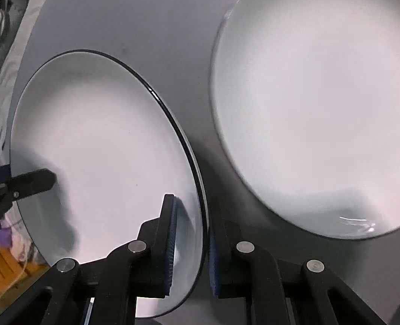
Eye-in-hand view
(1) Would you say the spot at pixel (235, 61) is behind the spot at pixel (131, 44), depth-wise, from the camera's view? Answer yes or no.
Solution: No.
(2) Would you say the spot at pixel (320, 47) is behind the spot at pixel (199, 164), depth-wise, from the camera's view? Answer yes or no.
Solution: No.
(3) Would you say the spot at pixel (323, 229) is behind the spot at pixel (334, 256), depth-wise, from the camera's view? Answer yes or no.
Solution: No.
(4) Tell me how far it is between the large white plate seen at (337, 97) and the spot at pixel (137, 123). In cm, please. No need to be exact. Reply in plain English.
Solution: About 12 cm.
